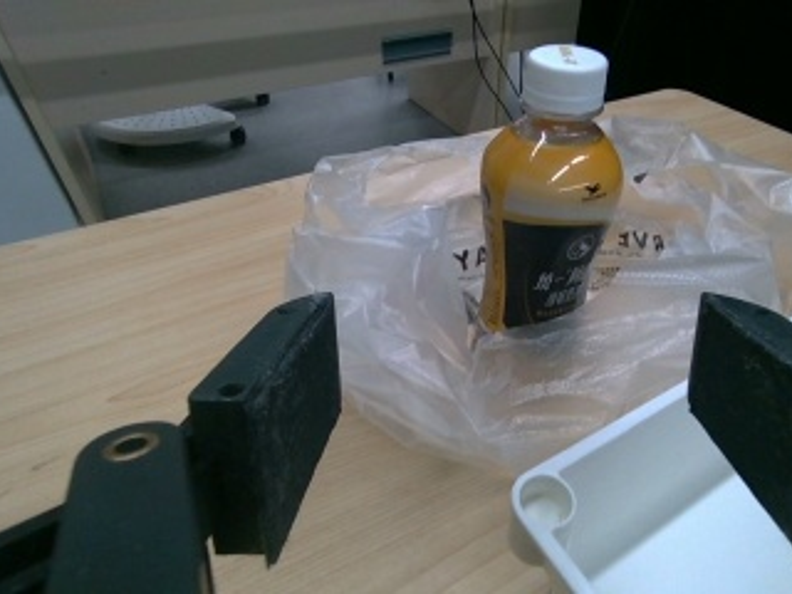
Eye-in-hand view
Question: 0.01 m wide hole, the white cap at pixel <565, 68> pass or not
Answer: no

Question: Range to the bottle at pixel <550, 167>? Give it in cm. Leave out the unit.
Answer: 20.1

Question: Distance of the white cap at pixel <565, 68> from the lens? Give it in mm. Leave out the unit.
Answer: 186

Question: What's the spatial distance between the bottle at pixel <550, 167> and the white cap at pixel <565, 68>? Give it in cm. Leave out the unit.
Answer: 3.5

